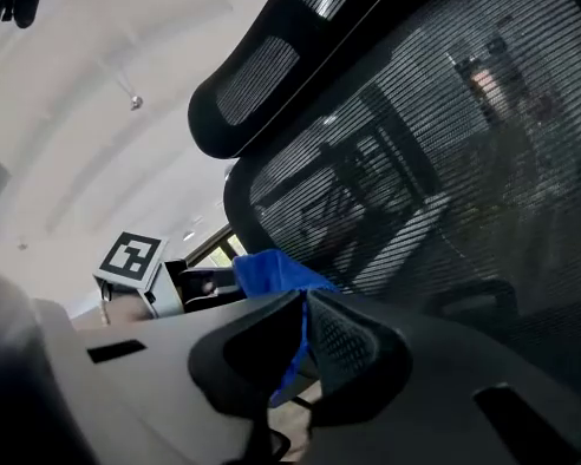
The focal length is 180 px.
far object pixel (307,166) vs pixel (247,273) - pixel (247,273)
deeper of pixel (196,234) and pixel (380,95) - pixel (196,234)
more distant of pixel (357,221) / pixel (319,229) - pixel (319,229)
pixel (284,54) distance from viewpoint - 13.1 centimetres
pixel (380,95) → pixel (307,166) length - 9.9 centimetres
